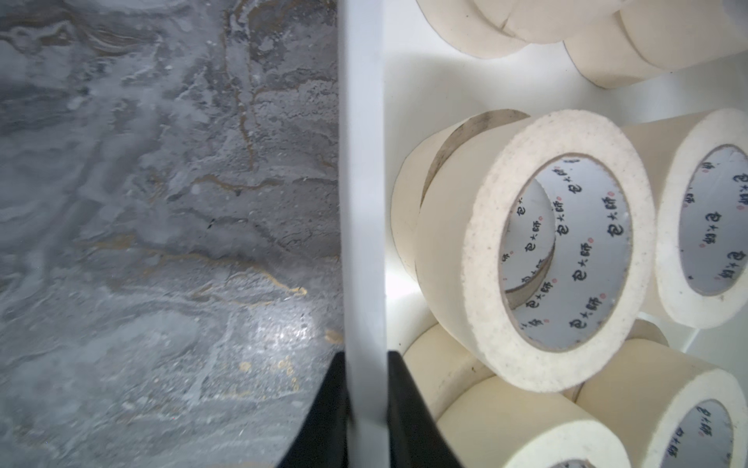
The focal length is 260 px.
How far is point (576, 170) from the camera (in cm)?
11.3
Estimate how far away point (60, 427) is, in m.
0.14
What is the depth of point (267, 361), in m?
0.16
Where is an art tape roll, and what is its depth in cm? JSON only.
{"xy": [546, 343], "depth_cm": 10.9}
